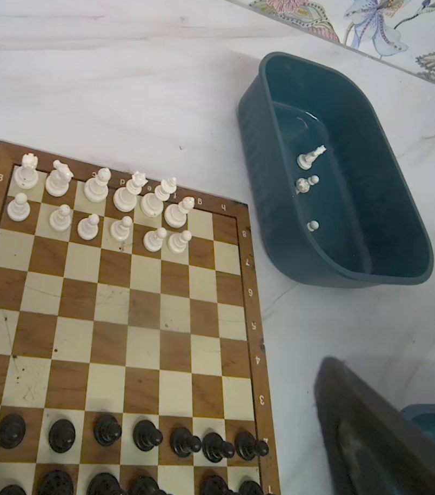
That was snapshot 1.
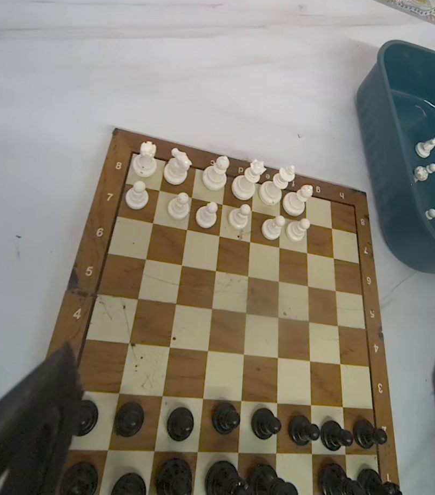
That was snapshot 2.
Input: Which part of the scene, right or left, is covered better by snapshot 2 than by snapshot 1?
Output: left
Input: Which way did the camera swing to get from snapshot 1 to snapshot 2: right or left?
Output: left
